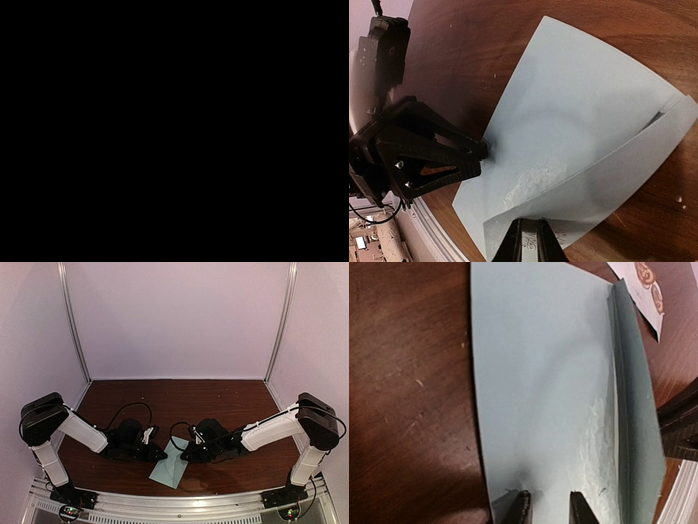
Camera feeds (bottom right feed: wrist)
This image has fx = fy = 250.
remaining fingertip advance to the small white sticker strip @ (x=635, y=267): 15.7 cm
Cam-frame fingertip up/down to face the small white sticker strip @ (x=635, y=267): up
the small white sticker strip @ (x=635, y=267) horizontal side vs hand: right
